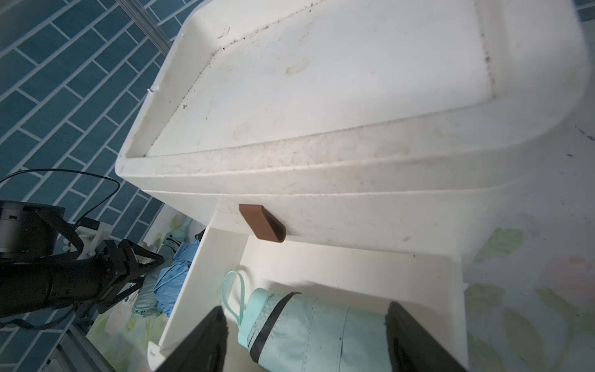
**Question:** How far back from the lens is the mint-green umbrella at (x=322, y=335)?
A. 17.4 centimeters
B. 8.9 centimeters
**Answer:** A

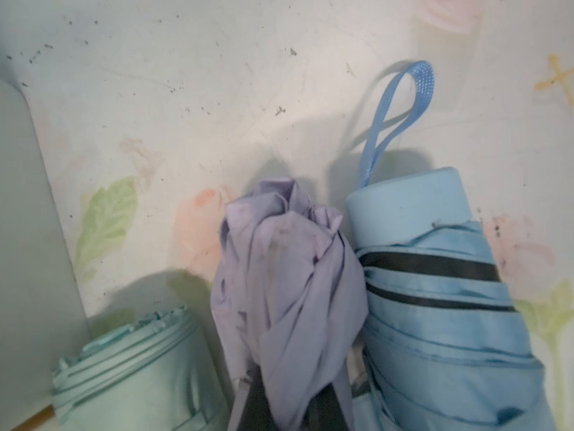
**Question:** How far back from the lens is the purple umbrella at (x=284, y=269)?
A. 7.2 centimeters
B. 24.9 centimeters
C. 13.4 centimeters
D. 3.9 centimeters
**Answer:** A

